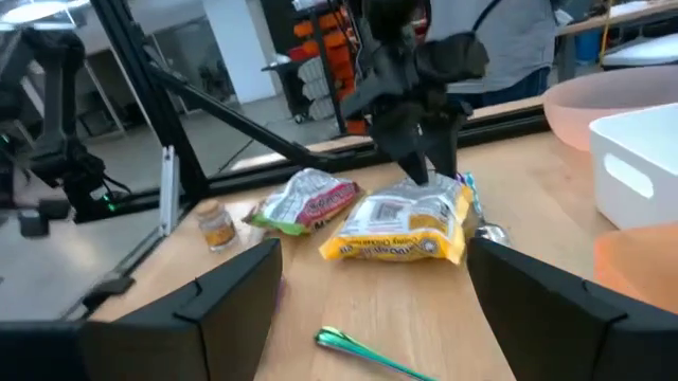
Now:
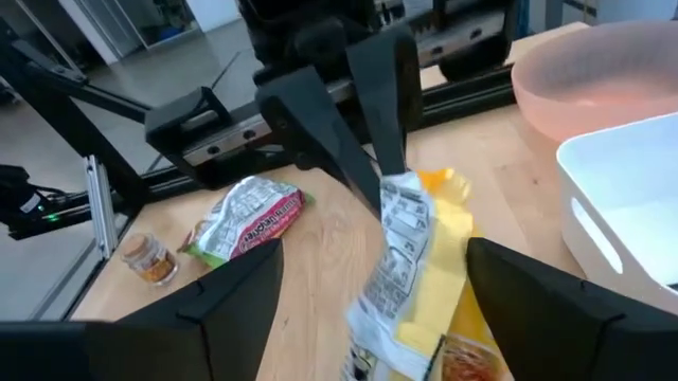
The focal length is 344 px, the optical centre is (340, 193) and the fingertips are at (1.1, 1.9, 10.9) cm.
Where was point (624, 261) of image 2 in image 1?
[656, 182]
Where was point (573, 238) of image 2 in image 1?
[604, 195]
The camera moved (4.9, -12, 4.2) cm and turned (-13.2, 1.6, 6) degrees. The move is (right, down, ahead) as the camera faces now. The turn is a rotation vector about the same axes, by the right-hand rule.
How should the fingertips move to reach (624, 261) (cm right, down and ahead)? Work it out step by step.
Match in image 1: (656, 182)
Lens distortion: small
Corrected for the turn = (656, 182) rotated by (13.2, -1.6, -6) degrees = (645, 68)
Disparity in y = 68 - 261 = -193 px
Pixels from centre = 68 - 193 = -125 px
Depth = (focal length × move down - pixels from centre × move ahead) / disparity = (344 × (-12) - (-125) × 4.2) / (-193) = (-4128 - (-525)) / (-193) = -3603 / (-193) = 18.7 cm
Right of the camera ≈ 15.7 cm
Down from the camera ≈ 3.8 cm
From the fingertips = (right, down, depth) - fingertips = (15.7, 3.8, 18.7) - (1.1, 1.9, 10.9) = (14.6, 1.9, 7.8) cm
Between the fingers? no
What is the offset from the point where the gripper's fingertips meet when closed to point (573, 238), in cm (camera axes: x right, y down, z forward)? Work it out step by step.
Match in image 1: (604, 195)
Lens distortion: small
Corrected for the turn = (604, 195) rotated by (13.2, -1.6, -6) degrees = (592, 87)
Disparity in y = 87 - 238 = -151 px
Pixels from centre = 87 - 193 = -106 px
Depth = (focal length × move down - pixels from centre × move ahead) / disparity = (344 × (-12) - (-106) × 4.2) / (-151) = (-4128 - (-445.2)) / (-151) = -3682.8 / (-151) = 24.4 cm
Right of the camera ≈ 16.7 cm
Down from the camera ≈ 3.3 cm
From the fingertips = (right, down, depth) - fingertips = (16.7, 3.3, 24.4) - (1.1, 1.9, 10.9) = (15.6, 1.4, 13.5) cm
Between the fingers? no
